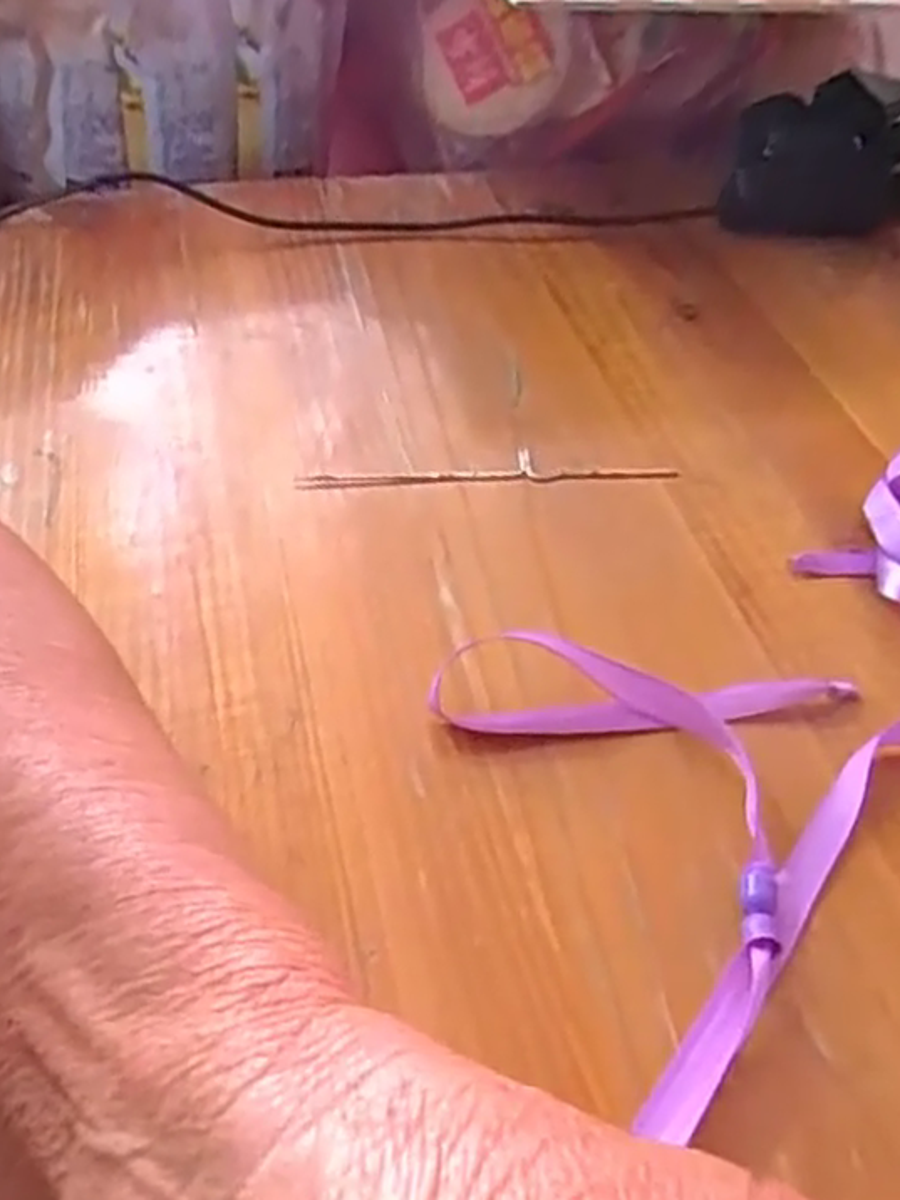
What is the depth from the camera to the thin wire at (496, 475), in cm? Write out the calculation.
Edge pixels: (296, 480), (678, 468)
Actual size parallel to the image plane ≈ 12.5 cm
Size in the image = √((678 - 296)² + (480 - 468)²) = 382 px
Focal length ≈ 1120 px
Depth = focal length · actual size / size in the image = 1120 · 12.5 / 382 = 36.6 cm
